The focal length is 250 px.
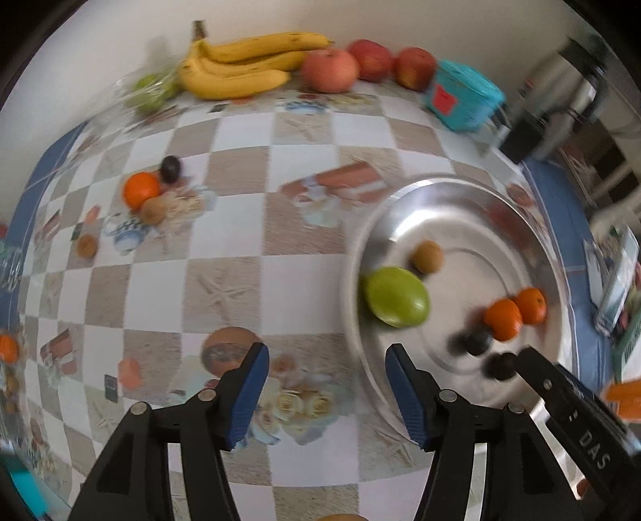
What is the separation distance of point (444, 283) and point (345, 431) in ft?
0.474

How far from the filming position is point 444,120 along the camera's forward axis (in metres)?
0.256

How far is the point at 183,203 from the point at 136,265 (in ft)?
0.247

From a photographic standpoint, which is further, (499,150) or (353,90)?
(353,90)

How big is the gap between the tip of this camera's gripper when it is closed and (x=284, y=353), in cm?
5.3

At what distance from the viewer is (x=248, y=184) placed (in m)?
0.209

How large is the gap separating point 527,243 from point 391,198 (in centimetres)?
16.4

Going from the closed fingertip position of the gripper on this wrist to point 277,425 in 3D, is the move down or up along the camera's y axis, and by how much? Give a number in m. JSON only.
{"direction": "down", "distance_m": 0.069}

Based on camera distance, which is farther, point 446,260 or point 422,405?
point 446,260

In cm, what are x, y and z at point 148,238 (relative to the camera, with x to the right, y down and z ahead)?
(-16.8, -4.2, 18.9)

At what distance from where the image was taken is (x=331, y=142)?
0.229 metres

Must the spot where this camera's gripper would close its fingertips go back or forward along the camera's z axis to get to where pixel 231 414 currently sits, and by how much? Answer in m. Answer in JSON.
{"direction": "back", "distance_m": 0.060}

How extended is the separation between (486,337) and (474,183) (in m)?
0.142

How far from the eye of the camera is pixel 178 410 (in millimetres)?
67

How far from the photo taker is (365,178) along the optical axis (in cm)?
21.8

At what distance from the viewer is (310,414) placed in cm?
15.9

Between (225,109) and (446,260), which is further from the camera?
(225,109)

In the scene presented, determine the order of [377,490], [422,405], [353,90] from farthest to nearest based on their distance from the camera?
[353,90]
[377,490]
[422,405]

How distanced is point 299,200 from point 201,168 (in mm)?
115

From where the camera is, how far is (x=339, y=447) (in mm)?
153

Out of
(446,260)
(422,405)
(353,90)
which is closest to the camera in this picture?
(422,405)

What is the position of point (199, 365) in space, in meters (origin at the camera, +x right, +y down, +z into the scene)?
(-0.095, 0.063, 0.163)

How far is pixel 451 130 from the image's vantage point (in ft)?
0.850

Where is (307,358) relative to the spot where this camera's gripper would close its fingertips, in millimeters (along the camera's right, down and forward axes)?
(-13, 20, 41)

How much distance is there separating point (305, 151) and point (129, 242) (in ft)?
0.660

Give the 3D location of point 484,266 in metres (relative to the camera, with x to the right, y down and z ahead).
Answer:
(0.155, -0.015, 0.203)

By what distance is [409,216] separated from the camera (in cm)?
19.7
